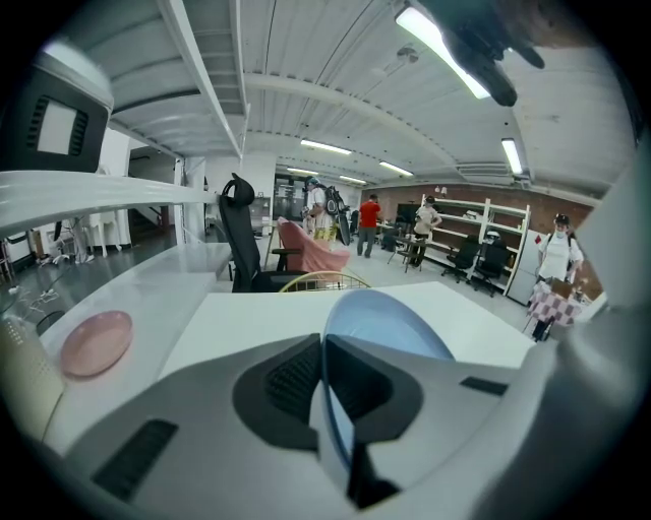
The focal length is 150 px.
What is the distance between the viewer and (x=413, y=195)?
4.569m

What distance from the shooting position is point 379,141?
117.58 inches

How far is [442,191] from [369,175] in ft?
8.181

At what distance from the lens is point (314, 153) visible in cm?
416.9

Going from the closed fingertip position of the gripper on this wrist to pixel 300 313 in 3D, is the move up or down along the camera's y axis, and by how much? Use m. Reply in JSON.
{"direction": "down", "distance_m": 0.061}

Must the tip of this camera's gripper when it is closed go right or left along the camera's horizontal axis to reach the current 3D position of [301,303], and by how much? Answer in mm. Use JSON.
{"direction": "left", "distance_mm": 61}

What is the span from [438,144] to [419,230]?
2.020m

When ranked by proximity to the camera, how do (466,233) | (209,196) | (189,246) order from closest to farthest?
(209,196) < (189,246) < (466,233)

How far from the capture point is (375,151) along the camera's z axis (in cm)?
358.6

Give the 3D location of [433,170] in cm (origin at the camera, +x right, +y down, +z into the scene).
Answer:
(324.2, -268.1, 358.2)

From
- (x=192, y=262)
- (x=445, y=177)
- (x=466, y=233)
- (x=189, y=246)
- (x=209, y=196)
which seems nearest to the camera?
(x=209, y=196)

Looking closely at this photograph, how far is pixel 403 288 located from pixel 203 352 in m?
0.539

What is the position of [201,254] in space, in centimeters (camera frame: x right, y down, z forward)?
(-89.0, -4.6, 95.4)

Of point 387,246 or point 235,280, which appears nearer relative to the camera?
point 235,280

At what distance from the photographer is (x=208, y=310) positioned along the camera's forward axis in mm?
279

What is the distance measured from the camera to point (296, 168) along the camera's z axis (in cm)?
465.8

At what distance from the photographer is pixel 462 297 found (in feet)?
1.460

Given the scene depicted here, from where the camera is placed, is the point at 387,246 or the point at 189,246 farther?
the point at 387,246

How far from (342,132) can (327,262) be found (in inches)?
127.30

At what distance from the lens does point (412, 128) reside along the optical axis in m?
2.149

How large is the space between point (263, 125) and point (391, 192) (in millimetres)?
4641

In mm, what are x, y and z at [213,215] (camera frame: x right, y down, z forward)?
(-3227, -1314, 3837)

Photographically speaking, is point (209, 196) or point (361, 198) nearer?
point (209, 196)

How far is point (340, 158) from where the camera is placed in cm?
442.4

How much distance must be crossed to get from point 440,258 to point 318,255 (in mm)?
4138

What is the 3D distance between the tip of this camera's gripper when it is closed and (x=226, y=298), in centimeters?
33.0

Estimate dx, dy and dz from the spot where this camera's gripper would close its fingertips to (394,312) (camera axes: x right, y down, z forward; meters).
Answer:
(0.096, 0.023, 0.100)
